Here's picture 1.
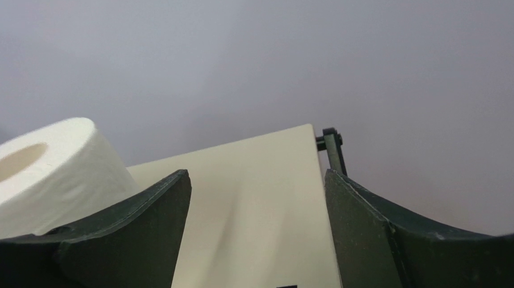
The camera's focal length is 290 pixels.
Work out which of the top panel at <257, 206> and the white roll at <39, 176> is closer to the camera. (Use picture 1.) The white roll.
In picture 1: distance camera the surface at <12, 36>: Around 442 millimetres.
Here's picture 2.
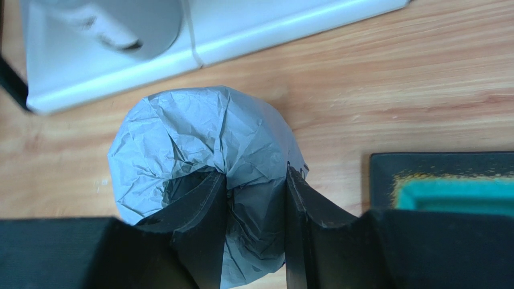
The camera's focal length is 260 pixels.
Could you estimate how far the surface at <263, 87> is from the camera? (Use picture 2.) Around 295 millimetres.
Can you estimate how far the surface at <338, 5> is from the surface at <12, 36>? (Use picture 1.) Around 484 millimetres.
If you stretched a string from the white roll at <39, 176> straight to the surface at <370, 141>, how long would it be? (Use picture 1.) Around 411 millimetres.
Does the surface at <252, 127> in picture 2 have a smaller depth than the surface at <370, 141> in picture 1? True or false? True.
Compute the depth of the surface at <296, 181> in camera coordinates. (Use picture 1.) Around 225 millimetres.
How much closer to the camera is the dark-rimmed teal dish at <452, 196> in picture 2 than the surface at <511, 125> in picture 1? 146 millimetres.
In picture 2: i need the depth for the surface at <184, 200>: Around 95 millimetres.
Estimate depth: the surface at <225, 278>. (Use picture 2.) Around 130 millimetres.
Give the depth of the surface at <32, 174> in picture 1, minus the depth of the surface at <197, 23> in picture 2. -151 millimetres.
